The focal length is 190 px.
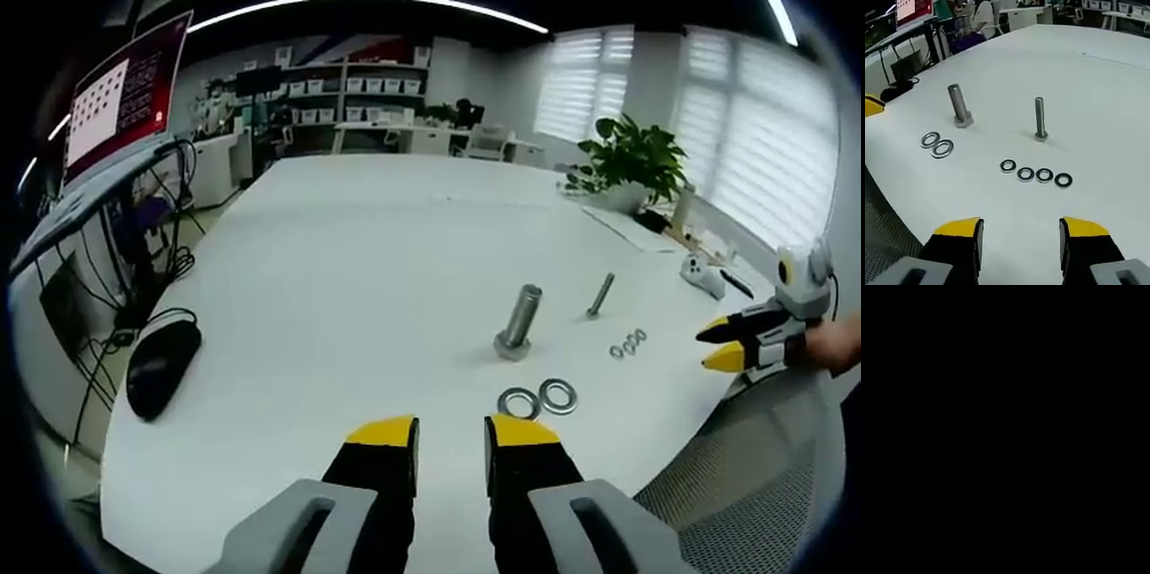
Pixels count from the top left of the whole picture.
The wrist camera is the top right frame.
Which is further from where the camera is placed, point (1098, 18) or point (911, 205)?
point (1098, 18)

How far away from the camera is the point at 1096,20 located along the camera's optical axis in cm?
370.3

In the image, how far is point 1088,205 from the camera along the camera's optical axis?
16.6 centimetres

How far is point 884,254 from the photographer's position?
14.6cm

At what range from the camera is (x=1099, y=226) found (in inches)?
3.54

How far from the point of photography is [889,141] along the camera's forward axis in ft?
1.01

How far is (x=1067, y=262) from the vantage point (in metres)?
0.07

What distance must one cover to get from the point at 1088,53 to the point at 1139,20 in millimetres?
2657

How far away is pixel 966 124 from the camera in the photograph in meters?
0.29

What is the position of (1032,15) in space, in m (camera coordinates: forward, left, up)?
(3.144, -0.477, 2.551)

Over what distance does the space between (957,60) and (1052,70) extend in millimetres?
378

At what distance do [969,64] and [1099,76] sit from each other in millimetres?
384

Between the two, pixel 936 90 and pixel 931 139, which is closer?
pixel 931 139

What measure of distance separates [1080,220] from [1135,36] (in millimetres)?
1037

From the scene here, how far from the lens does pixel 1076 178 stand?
19.3 centimetres

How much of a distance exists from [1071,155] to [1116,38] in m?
0.76

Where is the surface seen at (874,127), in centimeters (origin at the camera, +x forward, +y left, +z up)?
(36.2, 31.4, 3.2)

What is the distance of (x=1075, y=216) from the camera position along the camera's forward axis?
161 millimetres

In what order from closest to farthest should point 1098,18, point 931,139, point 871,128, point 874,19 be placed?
point 931,139
point 871,128
point 874,19
point 1098,18

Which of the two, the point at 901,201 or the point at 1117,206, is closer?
the point at 1117,206

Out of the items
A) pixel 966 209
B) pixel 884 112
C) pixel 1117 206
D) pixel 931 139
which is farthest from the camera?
pixel 884 112

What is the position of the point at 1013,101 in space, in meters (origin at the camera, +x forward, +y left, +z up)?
(0.331, -0.010, 0.074)

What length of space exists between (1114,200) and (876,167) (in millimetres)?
340
